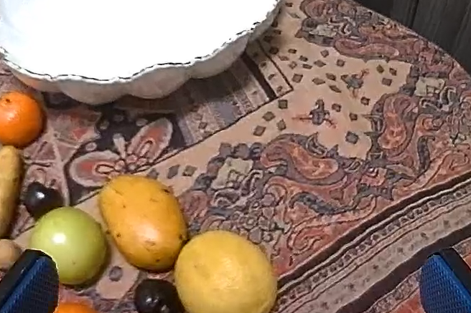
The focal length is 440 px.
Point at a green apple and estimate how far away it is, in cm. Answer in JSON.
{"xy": [69, 245], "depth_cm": 24.3}
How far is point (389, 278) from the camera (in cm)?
26.1
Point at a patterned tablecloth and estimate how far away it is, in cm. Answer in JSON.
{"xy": [362, 147], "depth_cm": 32.9}
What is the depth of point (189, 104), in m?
0.372
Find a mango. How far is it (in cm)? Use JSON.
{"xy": [143, 220], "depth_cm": 26.1}
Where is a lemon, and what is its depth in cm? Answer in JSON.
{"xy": [225, 281], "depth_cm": 21.7}
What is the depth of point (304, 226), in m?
0.292
